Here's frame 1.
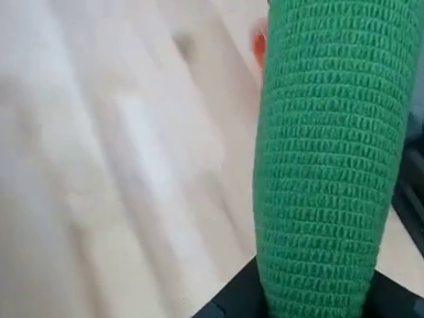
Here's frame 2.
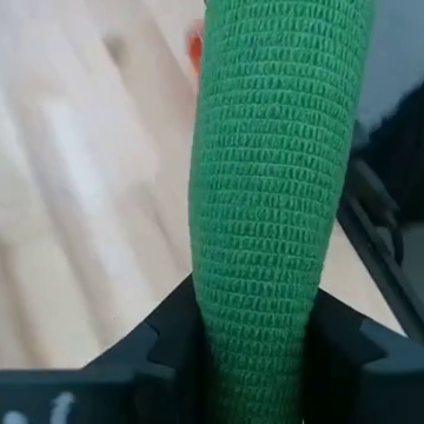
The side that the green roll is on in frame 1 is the right.
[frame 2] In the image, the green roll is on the right.
